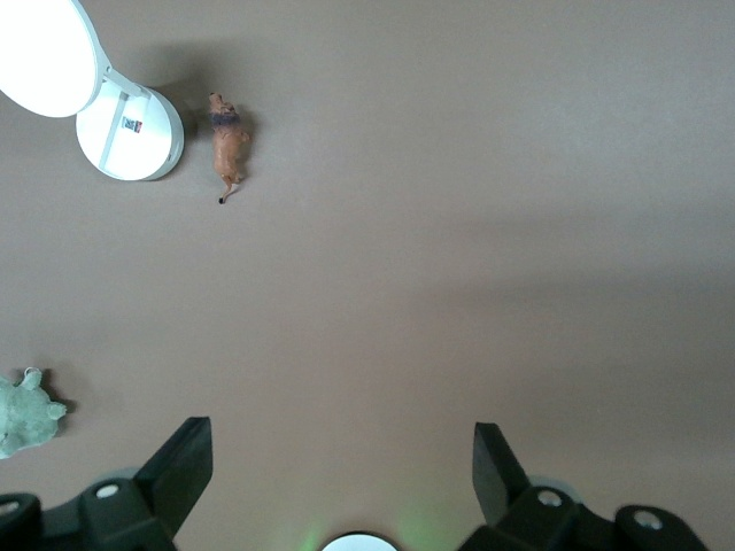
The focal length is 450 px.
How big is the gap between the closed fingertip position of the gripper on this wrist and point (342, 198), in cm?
45.5

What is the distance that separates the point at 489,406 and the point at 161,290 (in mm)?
496

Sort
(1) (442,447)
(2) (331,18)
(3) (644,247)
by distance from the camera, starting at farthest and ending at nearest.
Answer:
(1) (442,447) → (3) (644,247) → (2) (331,18)

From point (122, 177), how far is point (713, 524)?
99.4 centimetres

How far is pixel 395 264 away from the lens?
604 millimetres

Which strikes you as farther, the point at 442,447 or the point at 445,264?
the point at 442,447

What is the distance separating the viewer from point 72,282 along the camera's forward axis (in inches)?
24.08

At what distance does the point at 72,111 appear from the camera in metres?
0.381

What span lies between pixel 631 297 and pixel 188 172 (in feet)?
2.040

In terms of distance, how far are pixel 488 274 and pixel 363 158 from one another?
0.229m

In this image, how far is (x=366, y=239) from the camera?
1.958 ft

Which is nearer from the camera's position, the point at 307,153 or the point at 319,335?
the point at 307,153

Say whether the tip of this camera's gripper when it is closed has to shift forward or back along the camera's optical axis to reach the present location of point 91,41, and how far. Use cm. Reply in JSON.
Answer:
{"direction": "forward", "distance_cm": 18.1}

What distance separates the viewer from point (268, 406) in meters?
0.651

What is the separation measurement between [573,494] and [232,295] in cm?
59.5

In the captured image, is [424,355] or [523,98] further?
[424,355]

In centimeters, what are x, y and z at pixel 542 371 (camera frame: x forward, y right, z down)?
(63.7, 24.6, 13.1)

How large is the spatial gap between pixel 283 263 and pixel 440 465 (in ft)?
1.256

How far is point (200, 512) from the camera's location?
2.274 feet

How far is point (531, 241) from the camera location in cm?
59.7

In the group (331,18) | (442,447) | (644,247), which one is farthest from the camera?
(442,447)

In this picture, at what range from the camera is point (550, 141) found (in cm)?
56.8

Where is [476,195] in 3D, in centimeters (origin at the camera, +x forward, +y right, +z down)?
(58.4, 13.8, -11.1)

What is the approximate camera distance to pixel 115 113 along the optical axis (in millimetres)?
534

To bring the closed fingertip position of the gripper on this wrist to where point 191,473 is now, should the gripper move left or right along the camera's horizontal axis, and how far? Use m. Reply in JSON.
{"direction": "left", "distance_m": 0.045}

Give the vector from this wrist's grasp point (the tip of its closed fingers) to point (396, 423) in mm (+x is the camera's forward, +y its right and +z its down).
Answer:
(491, 48, 148)

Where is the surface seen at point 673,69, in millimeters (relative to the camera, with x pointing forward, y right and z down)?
(549, 376, -263)
